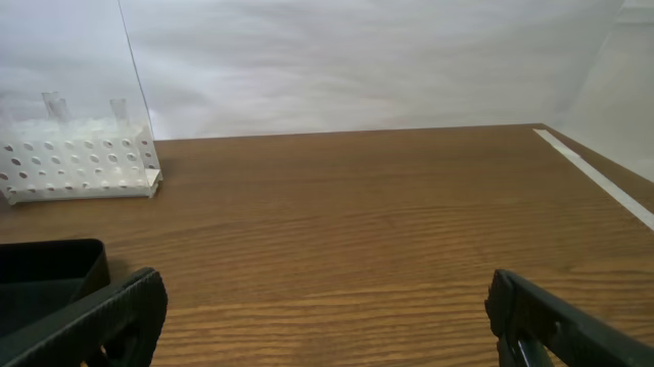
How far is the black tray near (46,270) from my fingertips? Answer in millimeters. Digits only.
345
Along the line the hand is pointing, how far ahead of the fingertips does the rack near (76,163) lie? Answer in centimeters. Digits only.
29.1
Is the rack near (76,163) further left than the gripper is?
Yes.
